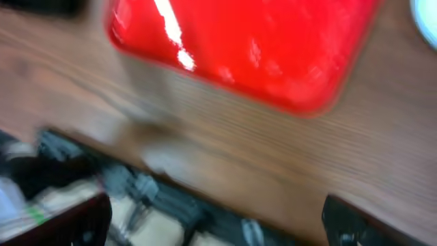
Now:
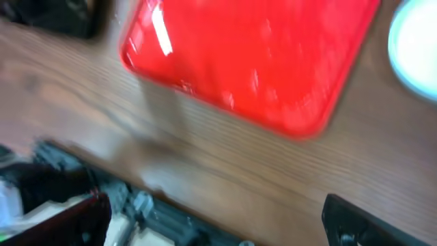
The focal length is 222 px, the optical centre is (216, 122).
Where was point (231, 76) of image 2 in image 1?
[228, 48]
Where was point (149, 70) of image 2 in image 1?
[140, 46]
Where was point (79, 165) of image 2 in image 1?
[81, 150]
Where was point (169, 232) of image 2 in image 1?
[175, 212]
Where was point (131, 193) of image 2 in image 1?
[135, 177]
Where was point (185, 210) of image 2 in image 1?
[189, 190]
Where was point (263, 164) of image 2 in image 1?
[266, 142]
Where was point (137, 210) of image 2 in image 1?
[143, 194]
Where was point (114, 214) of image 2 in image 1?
[118, 195]
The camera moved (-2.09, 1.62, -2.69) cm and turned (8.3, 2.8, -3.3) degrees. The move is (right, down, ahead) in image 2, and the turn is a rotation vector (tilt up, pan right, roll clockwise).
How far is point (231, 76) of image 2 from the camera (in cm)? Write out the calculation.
Match in image 1: (228, 48)
Lens distortion: small
Without the rotation = (228, 48) rotated by (-8.3, -2.8, 3.3) degrees = (220, 83)
Parallax in x = 220 − 231 = -11 px
Pixels from centre = 220 − 216 = 4 px
Depth = (focal length × move right − pixels from centre × move ahead) / parallax = (222 × (-2.09) − 4 × (-2.69)) / (-11) = (-463.98 − (-10.76)) / (-11) = -453.22 / (-11) = 41.2 cm
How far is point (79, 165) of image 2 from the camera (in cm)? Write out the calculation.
Match in image 1: (81, 150)
Lens distortion: small
Without the rotation = (81, 150) rotated by (-8.3, -2.8, 3.3) degrees = (59, 176)
Parallax in x = 59 − 79 = -20 px
Pixels from centre = 59 − 216 = -157 px
Depth = (focal length × move right − pixels from centre × move ahead) / parallax = (222 × (-2.09) − (-157) × (-2.69)) / (-20) = (-463.98 − 422.33) / (-20) = -886.31 / (-20) = 44.3 cm
